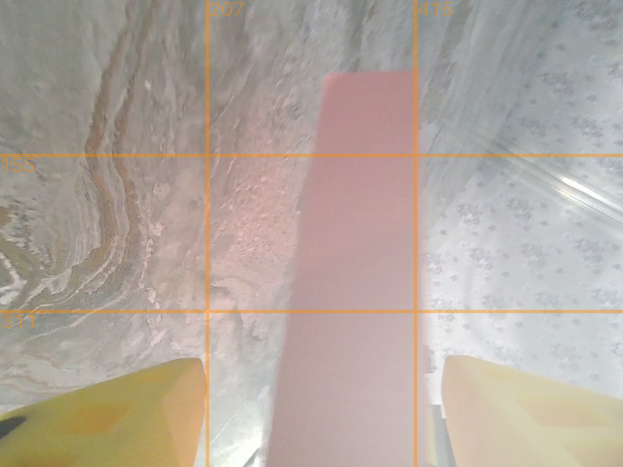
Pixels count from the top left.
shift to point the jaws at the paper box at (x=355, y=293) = Right: 7 mm, up: 25 mm.
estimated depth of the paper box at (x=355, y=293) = 82 mm.
